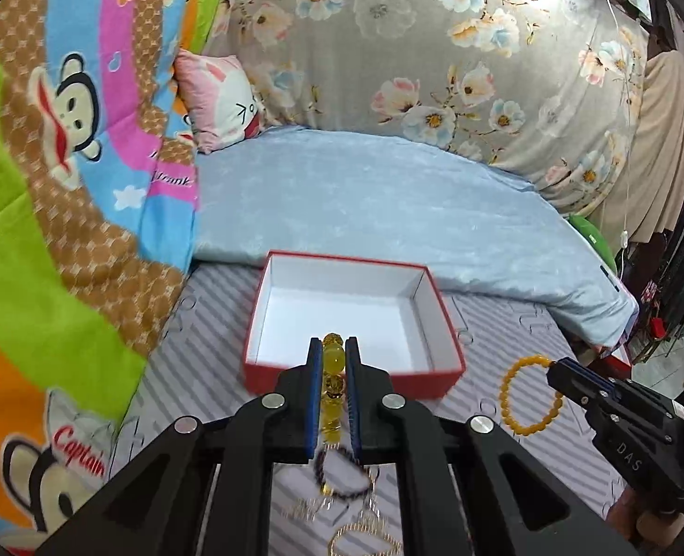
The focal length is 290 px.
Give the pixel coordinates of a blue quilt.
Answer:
(379, 211)

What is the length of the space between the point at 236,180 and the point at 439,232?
46.3 cm

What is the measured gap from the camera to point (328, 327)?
1.236 ft

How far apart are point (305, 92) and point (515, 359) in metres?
1.071

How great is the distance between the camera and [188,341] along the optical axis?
314 millimetres

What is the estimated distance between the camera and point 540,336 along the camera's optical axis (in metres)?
0.416

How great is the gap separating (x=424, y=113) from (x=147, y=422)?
121.8 centimetres

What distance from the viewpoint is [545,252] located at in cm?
62.8

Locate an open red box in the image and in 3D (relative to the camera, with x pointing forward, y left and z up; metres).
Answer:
(444,323), at (0.339, -0.127, -0.056)

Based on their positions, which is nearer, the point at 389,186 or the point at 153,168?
the point at 153,168

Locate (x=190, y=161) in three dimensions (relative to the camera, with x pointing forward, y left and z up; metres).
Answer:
(0.528, 0.332, 0.256)

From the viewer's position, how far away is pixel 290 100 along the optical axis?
3.090ft

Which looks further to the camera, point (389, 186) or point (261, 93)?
point (261, 93)

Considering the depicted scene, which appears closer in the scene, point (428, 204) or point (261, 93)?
point (428, 204)

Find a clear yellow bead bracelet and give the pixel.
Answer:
(332, 364)

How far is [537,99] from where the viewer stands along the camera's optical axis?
808 millimetres

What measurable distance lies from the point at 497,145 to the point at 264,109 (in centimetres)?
98.9

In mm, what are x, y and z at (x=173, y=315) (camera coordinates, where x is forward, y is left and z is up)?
(345, 232, -53)

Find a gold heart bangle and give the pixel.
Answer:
(365, 546)

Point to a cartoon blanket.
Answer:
(53, 229)

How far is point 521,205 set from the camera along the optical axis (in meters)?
0.905

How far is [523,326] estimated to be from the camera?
43.4cm

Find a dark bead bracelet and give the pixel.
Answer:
(341, 476)
